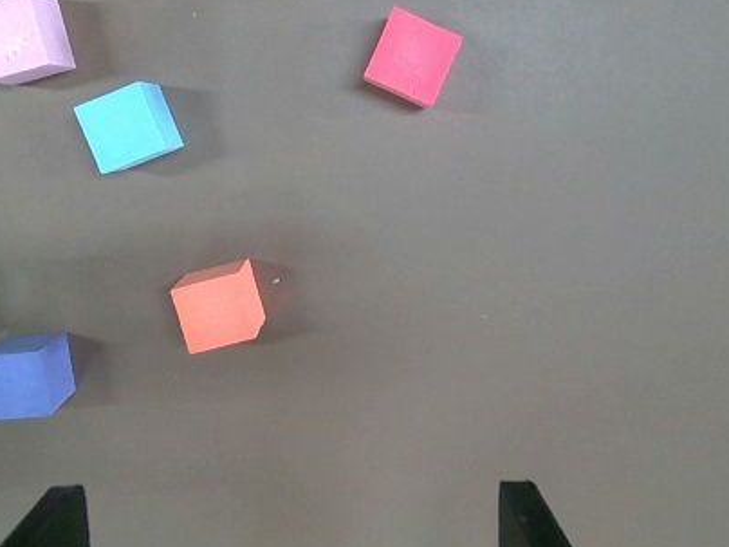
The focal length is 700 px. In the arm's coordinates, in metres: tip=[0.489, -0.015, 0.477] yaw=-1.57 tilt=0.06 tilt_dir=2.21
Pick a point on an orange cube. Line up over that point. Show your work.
Orange cube: pixel (217, 300)
Spot straight below the gripper: (348, 226)
Error right in the image ≈ -0.110 m
Error up in the image ≈ -0.055 m
Image right, in the arm's axes = (cos(yaw), sin(yaw)) = (cos(-1.57), sin(-1.57)) = (0.001, -1.000)
Image up, in the arm's axes = (-sin(yaw), cos(yaw)) = (1.000, 0.001)
Move = error right × image right + error up × image up = -0.110 × (0.001, -1.000) + (-0.055) × (1.000, 0.001) = (-0.055, 0.110) m
New position = tip + move = (0.489, -0.015) + (-0.055, 0.110) = (0.434, 0.095) m
Length of the move = √((-0.055)² + 0.110²) = 0.123 m
Already lined up (within 0.02 m)? 0.123 ≥ 0.02, so no
